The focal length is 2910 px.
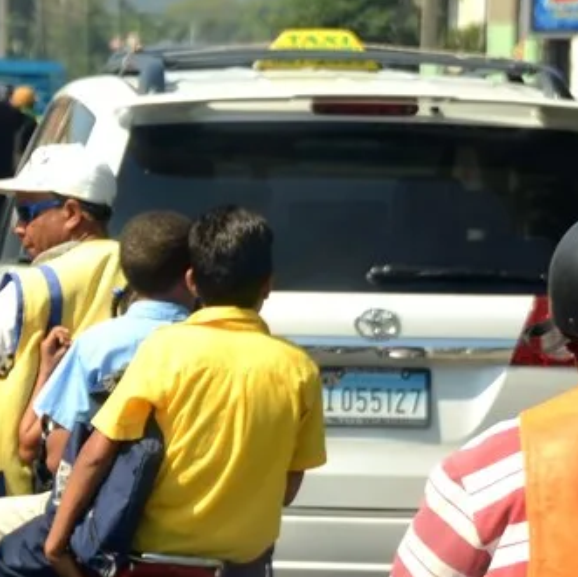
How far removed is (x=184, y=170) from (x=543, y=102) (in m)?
1.02

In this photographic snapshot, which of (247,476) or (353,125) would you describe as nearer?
(247,476)

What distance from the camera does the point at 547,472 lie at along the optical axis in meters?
3.92

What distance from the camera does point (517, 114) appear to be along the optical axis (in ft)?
26.9

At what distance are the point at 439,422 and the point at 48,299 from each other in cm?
166

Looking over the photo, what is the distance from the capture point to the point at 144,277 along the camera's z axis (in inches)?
260

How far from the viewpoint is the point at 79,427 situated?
6487 mm

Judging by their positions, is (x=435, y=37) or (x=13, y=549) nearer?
(x=13, y=549)

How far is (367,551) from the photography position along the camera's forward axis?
8267 mm

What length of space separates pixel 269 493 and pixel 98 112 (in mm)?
2243

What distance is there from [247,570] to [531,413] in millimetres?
2517

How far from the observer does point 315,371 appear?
6571 mm

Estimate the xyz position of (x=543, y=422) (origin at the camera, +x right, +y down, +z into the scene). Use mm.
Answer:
(347, 182, 3973)

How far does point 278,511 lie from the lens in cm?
649

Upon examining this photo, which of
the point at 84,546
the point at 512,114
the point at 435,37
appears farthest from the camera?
the point at 435,37

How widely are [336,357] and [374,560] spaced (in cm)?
61

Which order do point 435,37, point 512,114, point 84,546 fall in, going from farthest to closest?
point 435,37 > point 512,114 > point 84,546

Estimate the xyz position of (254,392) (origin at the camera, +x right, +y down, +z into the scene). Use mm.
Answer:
(-76, 226, 6326)

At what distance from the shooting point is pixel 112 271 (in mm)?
7030

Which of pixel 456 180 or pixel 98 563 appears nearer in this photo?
pixel 98 563

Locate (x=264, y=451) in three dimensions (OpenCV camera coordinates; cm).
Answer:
(-5, 36, 636)

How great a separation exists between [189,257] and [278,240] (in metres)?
1.69

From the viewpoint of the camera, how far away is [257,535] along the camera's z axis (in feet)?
21.0
